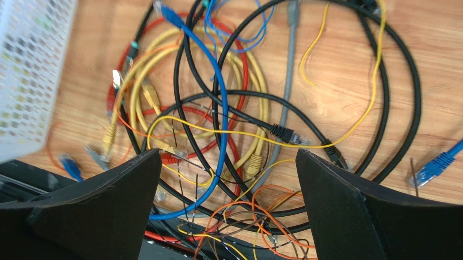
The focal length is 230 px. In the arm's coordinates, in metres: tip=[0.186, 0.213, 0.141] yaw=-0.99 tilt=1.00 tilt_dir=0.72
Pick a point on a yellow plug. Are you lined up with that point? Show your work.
Yellow plug: at (110, 134)
Where the gripper would land if it went straight down: (250, 154)
Offset right in the image ≈ -0.168 m
Offset up in the image ≈ 0.025 m
Image right, in the arm's axes = (cos(yaw), sin(yaw)) = (cos(-0.99), sin(-0.99)) = (0.549, -0.836)
Image up, in the arm's axes = (-sin(yaw), cos(yaw)) = (0.836, 0.549)
Move = offset right × image right + offset up × image up = -0.168 × (0.549, -0.836) + 0.025 × (0.836, 0.549) = (-0.071, 0.154) m
Goal = tip + move = (0.186, 0.213) + (-0.071, 0.154) = (0.115, 0.367) m
Length of the move = √((-0.071)² + 0.154²) = 0.170 m
Lined up (within 0.02 m)? 0.170 ≥ 0.02, so no
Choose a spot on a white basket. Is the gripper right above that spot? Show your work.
White basket: at (36, 20)
Where the gripper would land if it went straight down: (250, 154)
Offset right in the image ≈ -0.240 m
Offset up in the image ≈ 0.157 m
Image right, in the arm's axes = (cos(yaw), sin(yaw)) = (cos(-0.99), sin(-0.99)) = (0.549, -0.836)
Image up, in the arm's axes = (-sin(yaw), cos(yaw)) = (0.836, 0.549)
Move = offset right × image right + offset up × image up = -0.240 × (0.549, -0.836) + 0.157 × (0.836, 0.549) = (-0.001, 0.287) m
Goal = tip + move = (0.186, 0.213) + (-0.001, 0.287) = (0.185, 0.500) m
Length of the move = √((-0.001)² + 0.287²) = 0.287 m
Lined up (within 0.02 m)? 0.287 ≥ 0.02, so no
